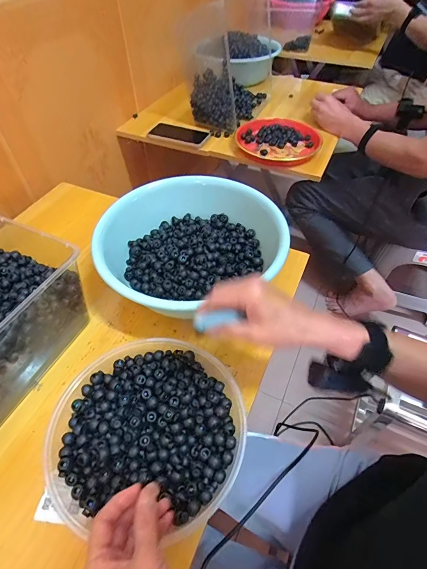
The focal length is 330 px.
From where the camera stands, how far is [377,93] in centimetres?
143.1

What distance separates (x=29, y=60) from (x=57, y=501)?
0.780 m

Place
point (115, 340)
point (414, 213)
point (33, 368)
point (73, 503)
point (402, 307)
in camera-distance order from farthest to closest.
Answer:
point (402, 307), point (414, 213), point (115, 340), point (33, 368), point (73, 503)

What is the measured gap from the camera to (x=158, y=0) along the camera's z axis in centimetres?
100.2

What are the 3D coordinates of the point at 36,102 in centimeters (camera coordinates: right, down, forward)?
(-38.3, -39.4, 71.0)

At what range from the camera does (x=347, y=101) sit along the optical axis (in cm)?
93.4

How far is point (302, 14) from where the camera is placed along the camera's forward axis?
132.1cm

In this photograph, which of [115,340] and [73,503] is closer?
[73,503]

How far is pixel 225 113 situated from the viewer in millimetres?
907

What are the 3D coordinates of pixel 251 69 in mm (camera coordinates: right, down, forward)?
(120, -685, 1045)

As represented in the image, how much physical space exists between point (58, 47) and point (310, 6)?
1.090m

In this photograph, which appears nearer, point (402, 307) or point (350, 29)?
point (402, 307)

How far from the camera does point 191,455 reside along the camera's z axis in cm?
38.6

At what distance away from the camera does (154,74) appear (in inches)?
46.75

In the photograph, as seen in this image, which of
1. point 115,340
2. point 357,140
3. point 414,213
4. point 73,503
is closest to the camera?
point 73,503

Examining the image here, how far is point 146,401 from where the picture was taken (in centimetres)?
41.6

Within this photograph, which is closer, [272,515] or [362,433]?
[272,515]

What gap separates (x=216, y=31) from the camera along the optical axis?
975 mm

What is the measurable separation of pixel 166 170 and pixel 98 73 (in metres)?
0.382

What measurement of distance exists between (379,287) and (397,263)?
8.7cm

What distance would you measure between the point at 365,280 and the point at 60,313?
88.5cm

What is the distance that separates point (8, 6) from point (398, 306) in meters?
1.240

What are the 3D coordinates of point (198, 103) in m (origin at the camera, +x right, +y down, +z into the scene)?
(-0.043, -0.502, 0.907)
